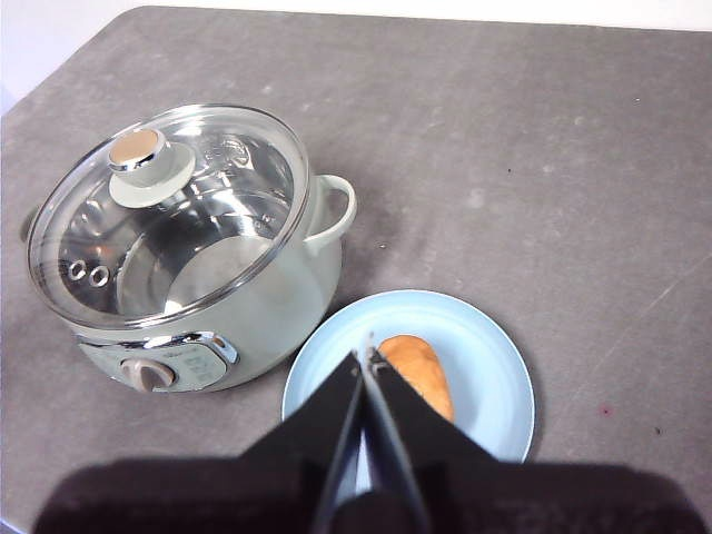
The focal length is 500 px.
Side to side, the width of the steamer is about 23.5 cm.
From the viewpoint of this photo, the plate is 42.3 cm away.
